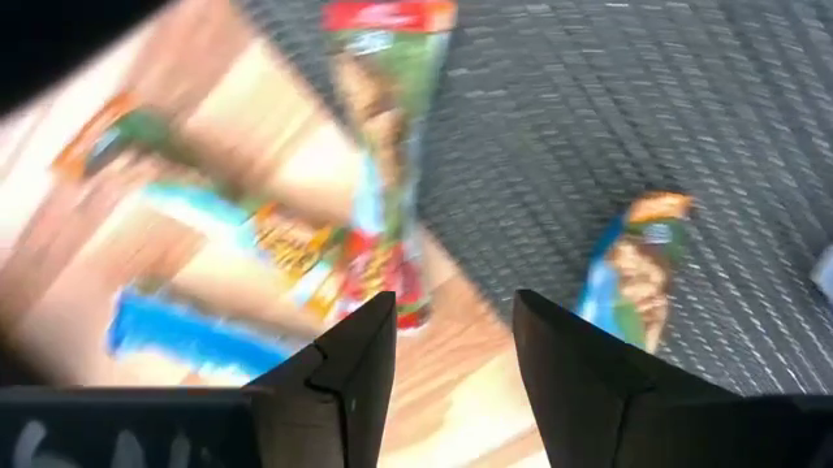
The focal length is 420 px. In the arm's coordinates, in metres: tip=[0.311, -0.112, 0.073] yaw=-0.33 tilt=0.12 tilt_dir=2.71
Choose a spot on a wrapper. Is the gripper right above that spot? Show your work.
Wrapper: at (622, 304)
Spot straight below the gripper: (465, 215)
Offset right in the picture ≈ 0.064 m
Offset up in the picture ≈ -0.027 m
Picture right, in the arm's axes = (cos(yaw), sin(yaw)) = (cos(-0.33), sin(-0.33)) = (0.946, -0.324)
Picture up, in the arm's axes = (-sin(yaw), cos(yaw)) = (0.324, 0.946)
Move = offset right × picture right + offset up × picture up = 0.064 × (0.946, -0.324) + (-0.027) × (0.324, 0.946) = (0.052, -0.046) m
Goal = tip + move = (0.311, -0.112) + (0.052, -0.046) = (0.363, -0.158) m
Distance to move = √(0.052² + (-0.046)²) = 0.069 m
Lined up (within 0.02 m)? 0.069 ≥ 0.02, so no
